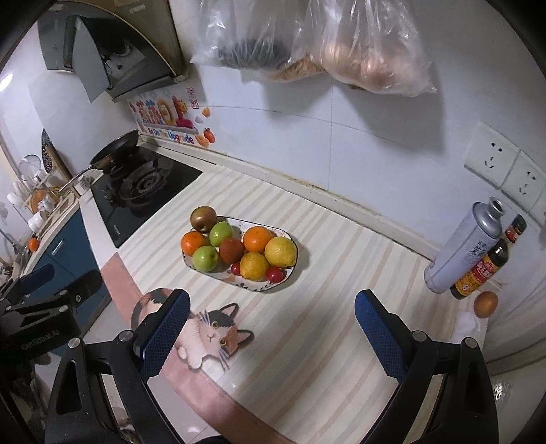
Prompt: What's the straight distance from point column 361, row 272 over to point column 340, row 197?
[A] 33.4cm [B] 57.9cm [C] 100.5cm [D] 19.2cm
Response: [D]

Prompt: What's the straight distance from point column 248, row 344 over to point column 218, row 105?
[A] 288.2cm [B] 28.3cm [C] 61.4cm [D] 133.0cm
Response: [C]

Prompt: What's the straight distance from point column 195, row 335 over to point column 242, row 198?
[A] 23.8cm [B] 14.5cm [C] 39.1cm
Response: [C]

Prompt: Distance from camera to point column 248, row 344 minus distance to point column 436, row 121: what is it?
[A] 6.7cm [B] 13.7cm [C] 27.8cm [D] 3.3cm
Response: [B]

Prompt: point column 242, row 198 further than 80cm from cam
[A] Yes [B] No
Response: [B]

